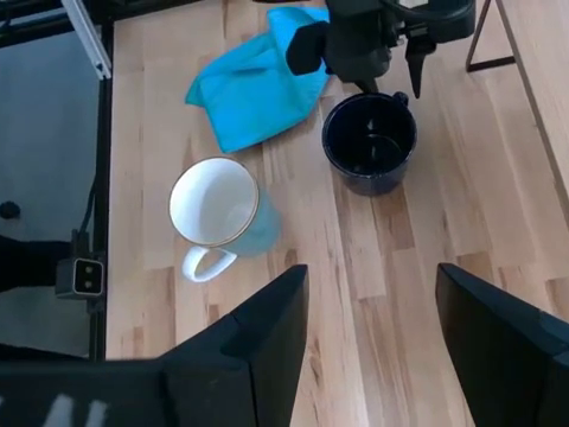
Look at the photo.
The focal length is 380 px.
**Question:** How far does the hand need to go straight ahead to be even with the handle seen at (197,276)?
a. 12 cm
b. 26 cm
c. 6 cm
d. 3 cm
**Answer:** b

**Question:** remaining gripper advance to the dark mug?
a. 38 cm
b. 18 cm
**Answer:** a

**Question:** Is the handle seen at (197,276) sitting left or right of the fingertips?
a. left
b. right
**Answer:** a

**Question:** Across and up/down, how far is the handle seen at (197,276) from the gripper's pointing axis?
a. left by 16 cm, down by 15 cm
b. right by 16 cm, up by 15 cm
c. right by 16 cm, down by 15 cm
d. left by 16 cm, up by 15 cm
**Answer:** a

